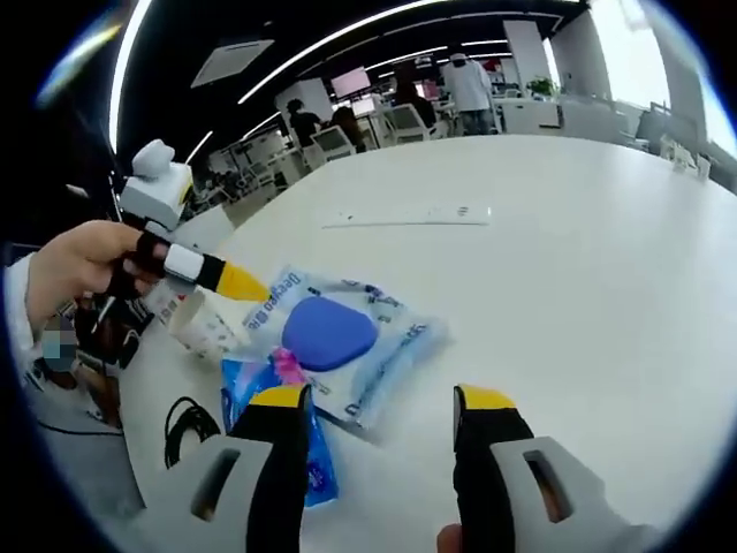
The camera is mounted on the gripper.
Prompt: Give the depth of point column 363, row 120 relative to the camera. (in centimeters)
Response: The camera is 285 cm from point column 363, row 120.

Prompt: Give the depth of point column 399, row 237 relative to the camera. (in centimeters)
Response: The camera is 33 cm from point column 399, row 237.

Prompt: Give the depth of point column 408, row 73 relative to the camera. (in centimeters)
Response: The camera is 214 cm from point column 408, row 73.

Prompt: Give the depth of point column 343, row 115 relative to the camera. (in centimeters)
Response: The camera is 227 cm from point column 343, row 115.

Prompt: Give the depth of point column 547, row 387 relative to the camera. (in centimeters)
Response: The camera is 13 cm from point column 547, row 387.

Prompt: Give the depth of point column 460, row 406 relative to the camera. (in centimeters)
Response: The camera is 8 cm from point column 460, row 406.

